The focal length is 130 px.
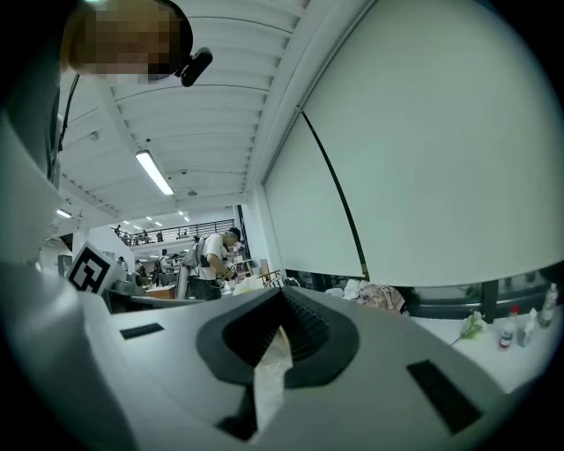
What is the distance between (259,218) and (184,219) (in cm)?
382.7

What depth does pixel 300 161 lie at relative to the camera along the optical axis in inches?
59.86

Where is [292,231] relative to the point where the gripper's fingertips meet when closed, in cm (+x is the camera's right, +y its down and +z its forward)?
(16.3, 7.6, 190.6)

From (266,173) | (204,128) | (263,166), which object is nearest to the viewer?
(204,128)

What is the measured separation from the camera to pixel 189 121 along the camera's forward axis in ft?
4.482

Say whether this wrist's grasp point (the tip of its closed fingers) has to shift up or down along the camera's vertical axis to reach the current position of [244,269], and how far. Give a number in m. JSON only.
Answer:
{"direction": "down", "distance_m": 1.387}

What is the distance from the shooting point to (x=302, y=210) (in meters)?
1.662

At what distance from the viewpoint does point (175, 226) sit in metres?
4.400

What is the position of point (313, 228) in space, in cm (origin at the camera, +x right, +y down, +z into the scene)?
(36.3, 6.8, 151.4)

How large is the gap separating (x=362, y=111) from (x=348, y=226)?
90.1cm

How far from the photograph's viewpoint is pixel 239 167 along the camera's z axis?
2.754m

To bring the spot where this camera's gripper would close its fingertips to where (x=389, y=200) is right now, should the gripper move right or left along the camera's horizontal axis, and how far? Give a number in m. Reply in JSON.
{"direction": "right", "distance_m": 0.685}

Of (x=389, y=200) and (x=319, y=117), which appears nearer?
(x=389, y=200)

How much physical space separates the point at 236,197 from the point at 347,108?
11.687ft

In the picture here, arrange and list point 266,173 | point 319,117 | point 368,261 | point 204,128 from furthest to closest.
point 266,173
point 204,128
point 319,117
point 368,261

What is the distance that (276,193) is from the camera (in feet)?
7.699

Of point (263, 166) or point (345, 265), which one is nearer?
point (345, 265)

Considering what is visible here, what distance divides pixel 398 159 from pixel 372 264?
745mm

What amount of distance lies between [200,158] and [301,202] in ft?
6.731

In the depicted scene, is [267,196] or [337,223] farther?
[267,196]

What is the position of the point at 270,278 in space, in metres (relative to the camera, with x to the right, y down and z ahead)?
(-0.197, 0.944, 2.141)

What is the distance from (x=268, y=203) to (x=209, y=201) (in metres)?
1.969

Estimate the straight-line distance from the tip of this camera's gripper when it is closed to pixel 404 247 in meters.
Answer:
0.938

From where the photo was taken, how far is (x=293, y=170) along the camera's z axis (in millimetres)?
1718

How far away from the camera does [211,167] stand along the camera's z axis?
2468 mm

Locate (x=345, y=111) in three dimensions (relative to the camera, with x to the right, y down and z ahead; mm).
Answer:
(506, -893, 826)

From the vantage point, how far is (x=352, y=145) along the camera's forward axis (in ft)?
2.824
